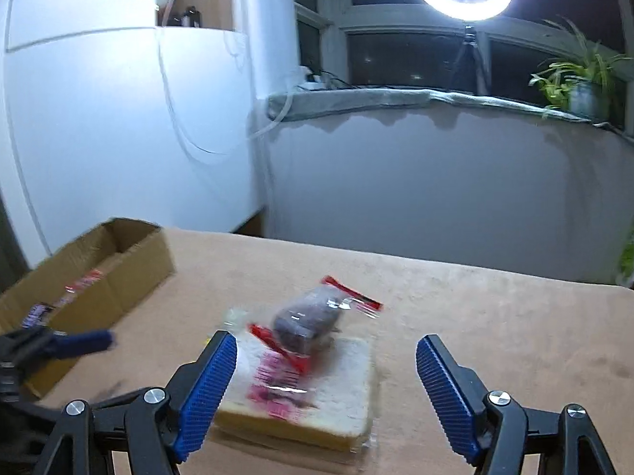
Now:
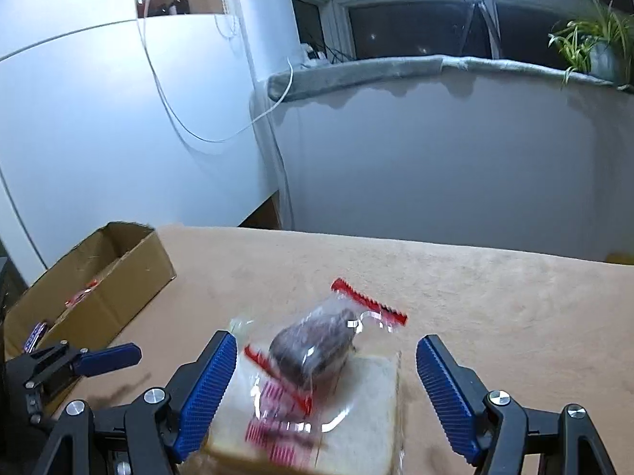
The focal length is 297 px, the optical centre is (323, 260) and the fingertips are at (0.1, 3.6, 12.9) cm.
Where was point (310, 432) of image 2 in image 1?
[302, 392]
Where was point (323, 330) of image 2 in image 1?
[316, 309]
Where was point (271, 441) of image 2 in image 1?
[268, 399]
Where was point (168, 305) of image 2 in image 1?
[169, 297]
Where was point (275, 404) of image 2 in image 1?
[273, 369]
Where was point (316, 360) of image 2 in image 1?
[311, 331]
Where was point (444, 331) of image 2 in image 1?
[414, 328]
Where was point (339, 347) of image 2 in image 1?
[329, 324]
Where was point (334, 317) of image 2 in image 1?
[325, 301]
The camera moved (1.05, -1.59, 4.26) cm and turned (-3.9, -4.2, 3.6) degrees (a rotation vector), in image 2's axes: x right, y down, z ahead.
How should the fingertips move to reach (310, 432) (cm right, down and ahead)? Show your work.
In image 1: (302, 392)
Lens distortion: too large to triangulate
Estimated depth ≈ 12.8 cm
Right of the camera ≈ -0.6 cm
Down from the camera ≈ 8.4 cm
From the fingertips = (right, down, depth) − fingertips = (-0.6, 8.4, 12.8) − (0.1, 3.6, 12.9) = (-0.7, 4.8, -0.1) cm
Between the fingers? no
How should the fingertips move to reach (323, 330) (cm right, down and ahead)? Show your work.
In image 1: (316, 309)
Lens distortion: small
Without the rotation = (316, 309) rotated by (3.9, 4.2, -3.6) degrees = (340, 288)
Disparity in y = 288 − 330 = -42 px
Pixels from centre = 288 − 260 = 28 px
Depth = (focal length × move down − pixels from centre × move ahead) / disparity = (297 × (-1.59) − 28 × 4.26) / (-42) = (-472.23 − 119.28) / (-42) = -591.51 / (-42) = 14.1 cm
Right of the camera = (x − centre x) × depth / focal length = (323 − 323) × 14.1 / 297 = 0.0 cm
Down from the camera = (y − centre y) × depth / focal length = (330 − 260) × 14.1 / 297 = 3.3 cm
From the fingertips = (right, down, depth) − fingertips = (0.0, 3.3, 14.1) − (0.1, 3.6, 12.9) = (-0.1, -0.3, 1.2) cm
Between the fingers? maybe
